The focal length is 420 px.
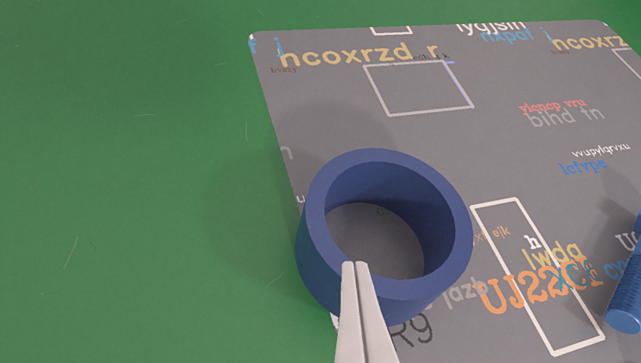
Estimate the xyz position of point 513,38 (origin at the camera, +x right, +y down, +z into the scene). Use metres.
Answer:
(0.209, -0.154, 0.451)

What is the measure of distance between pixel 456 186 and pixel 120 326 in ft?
0.79

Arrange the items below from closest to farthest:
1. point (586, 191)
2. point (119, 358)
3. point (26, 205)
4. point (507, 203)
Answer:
1. point (119, 358)
2. point (26, 205)
3. point (507, 203)
4. point (586, 191)

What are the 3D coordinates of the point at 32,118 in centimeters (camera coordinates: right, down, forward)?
(-19.9, -4.4, 28.8)

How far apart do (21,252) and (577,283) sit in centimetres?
35.0

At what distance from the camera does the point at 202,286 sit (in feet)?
0.79

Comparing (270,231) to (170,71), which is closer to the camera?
(270,231)

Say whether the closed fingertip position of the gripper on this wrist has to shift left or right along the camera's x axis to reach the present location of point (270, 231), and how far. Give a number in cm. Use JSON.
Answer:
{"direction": "left", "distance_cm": 4.2}

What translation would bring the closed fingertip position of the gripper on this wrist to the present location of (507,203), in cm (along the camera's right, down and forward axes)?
(13.3, -0.8, 20.3)

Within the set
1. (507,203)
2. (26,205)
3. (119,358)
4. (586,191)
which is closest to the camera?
(119,358)

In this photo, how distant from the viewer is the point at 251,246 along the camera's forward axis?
0.26 meters

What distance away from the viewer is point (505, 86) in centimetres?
40.0

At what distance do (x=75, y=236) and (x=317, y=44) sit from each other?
0.26 meters

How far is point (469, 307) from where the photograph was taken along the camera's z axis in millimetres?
262

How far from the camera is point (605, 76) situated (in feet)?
1.44

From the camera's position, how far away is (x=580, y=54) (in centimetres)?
45.7

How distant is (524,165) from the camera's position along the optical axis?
1.125 feet

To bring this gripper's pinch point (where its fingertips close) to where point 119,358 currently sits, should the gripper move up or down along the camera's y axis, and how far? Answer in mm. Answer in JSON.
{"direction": "down", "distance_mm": 66}

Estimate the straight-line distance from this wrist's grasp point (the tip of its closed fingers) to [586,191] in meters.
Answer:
0.30

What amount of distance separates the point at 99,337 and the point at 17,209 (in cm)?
9.7

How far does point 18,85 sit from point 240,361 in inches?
10.03

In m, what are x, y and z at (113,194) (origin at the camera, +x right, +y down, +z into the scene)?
(-0.132, 0.008, 0.265)

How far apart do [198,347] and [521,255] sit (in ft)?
0.72

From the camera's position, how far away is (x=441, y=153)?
1.097ft

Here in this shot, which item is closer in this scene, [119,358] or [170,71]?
[119,358]

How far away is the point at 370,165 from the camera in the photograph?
0.845ft

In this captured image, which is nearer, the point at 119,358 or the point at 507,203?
the point at 119,358
